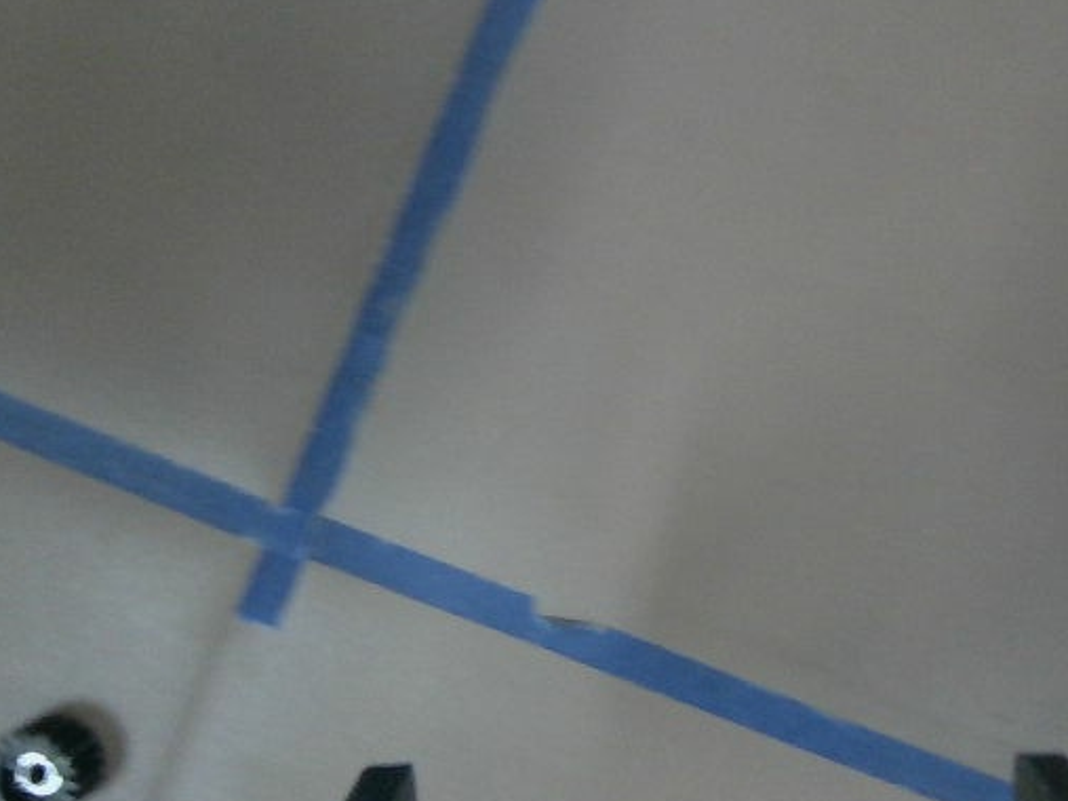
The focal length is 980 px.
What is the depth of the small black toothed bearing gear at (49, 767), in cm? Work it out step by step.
Real size ~ 2.0 cm
Opposite edges: (15, 730), (77, 799)
Apparent size = sqrt((77 - 15)**2 + (799 - 730)**2) = 93 px
Depth = focal length * real size / apparent size = 980 * 2.0 / 93 = 21.1 cm
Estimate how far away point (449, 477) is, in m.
0.211
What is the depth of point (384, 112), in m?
0.204
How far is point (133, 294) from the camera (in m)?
0.207
